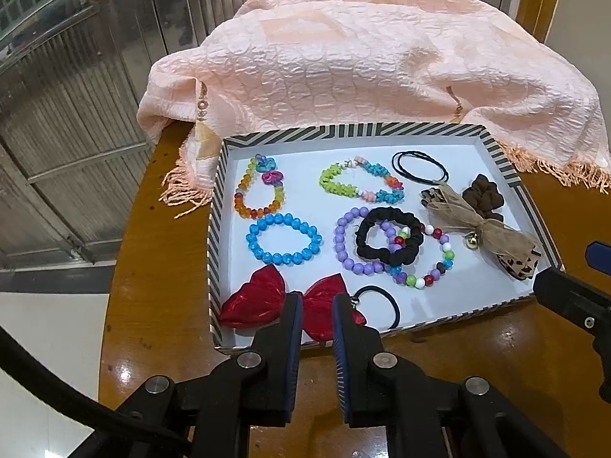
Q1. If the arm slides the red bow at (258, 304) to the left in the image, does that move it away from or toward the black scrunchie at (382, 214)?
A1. Away from.

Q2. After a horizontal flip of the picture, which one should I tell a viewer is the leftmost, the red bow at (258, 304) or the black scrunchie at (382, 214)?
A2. The black scrunchie.

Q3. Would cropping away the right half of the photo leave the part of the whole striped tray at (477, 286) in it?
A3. No.

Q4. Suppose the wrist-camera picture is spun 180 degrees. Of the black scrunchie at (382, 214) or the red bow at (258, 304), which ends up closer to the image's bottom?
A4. The black scrunchie.

